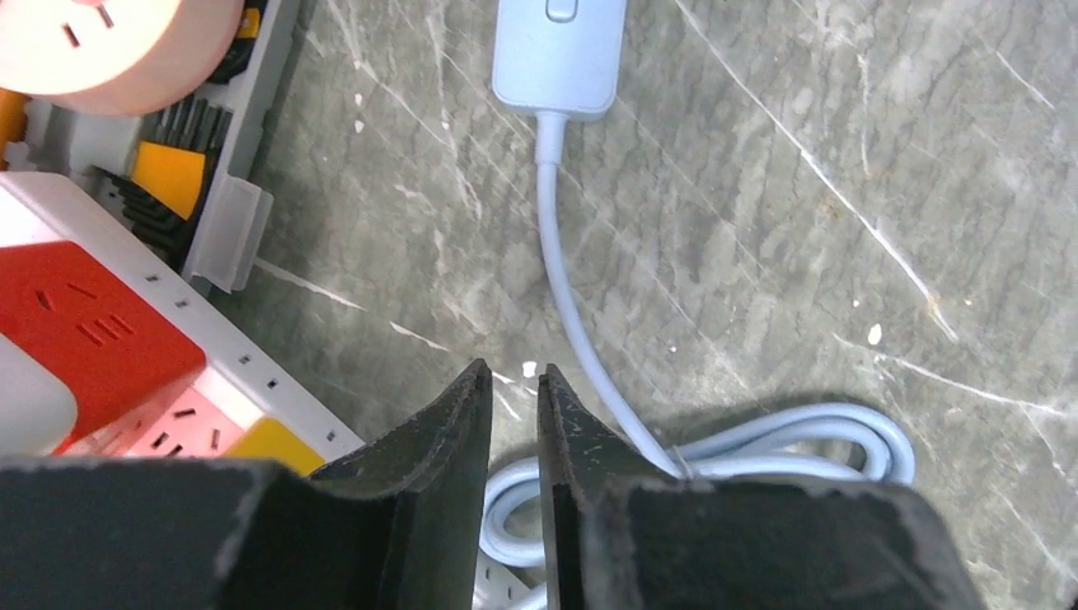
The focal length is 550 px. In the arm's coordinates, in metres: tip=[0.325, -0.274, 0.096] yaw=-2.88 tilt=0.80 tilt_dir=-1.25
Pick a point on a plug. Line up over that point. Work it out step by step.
Plug: at (559, 34)
Spot straight below the gripper: (536, 333)
Gap right in the picture ≈ 0.009 m
Gap up in the picture ≈ 0.108 m
Picture right, in the arm's axes = (cos(yaw), sin(yaw)) = (cos(-2.88), sin(-2.88)) = (-0.966, -0.259)
Picture up, in the arm's axes = (-sin(yaw), cos(yaw)) = (0.259, -0.966)
Move = gap right * picture right + gap up * picture up = 0.009 * (-0.966, -0.259) + 0.108 * (0.259, -0.966) = (0.019, -0.107) m
Goal = tip + move = (0.325, -0.274) + (0.019, -0.107) = (0.344, -0.381) m
Length of the move = sqrt(0.019^2 + (-0.107)^2) = 0.109 m
Lined up to begin with (within 0.02 m)? 0.109 >= 0.02, so no
